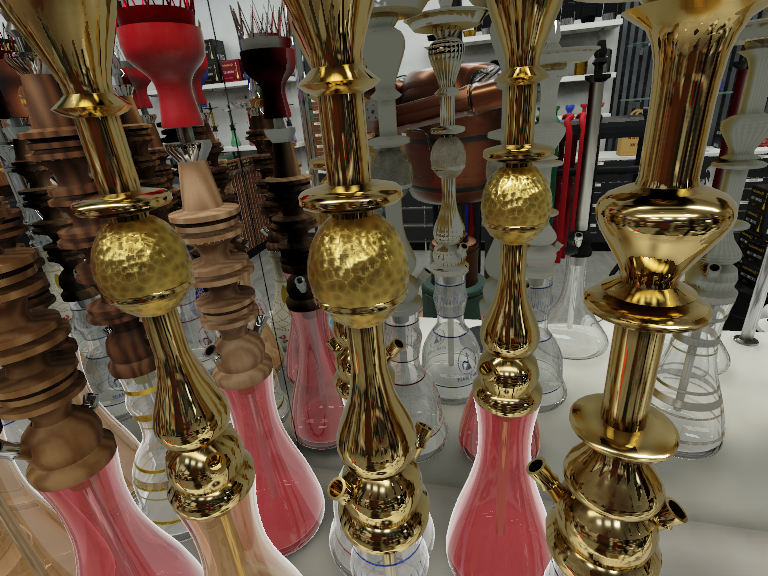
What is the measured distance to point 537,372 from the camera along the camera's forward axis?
0.458 m

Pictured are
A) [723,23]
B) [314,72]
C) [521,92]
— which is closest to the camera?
[723,23]

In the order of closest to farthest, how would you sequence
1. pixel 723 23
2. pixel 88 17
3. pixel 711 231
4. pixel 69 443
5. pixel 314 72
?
pixel 723 23 → pixel 711 231 → pixel 314 72 → pixel 88 17 → pixel 69 443

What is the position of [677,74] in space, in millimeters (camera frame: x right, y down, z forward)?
(129, -94, 185)

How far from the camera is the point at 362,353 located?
0.932ft

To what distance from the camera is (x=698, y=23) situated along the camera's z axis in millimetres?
172

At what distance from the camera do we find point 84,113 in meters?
0.257

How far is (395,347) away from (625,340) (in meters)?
0.276

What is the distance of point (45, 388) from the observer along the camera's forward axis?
0.388 metres

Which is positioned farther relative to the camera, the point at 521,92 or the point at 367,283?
the point at 521,92

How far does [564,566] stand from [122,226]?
39.0cm

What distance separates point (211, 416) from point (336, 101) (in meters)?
0.271

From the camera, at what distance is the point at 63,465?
1.344ft

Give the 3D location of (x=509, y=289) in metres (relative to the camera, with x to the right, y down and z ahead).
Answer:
(0.126, 0.002, 0.424)

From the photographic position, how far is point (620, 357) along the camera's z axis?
0.247 m

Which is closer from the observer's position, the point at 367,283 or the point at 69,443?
the point at 367,283

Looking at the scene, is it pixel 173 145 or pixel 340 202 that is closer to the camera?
pixel 340 202

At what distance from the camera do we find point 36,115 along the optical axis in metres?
0.466

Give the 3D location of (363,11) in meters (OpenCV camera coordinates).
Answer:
(-0.010, -0.137, 0.208)

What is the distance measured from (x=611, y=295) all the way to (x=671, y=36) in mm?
123

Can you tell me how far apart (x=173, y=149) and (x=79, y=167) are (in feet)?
0.505

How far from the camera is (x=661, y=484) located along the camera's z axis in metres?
0.273

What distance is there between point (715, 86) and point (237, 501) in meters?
0.440
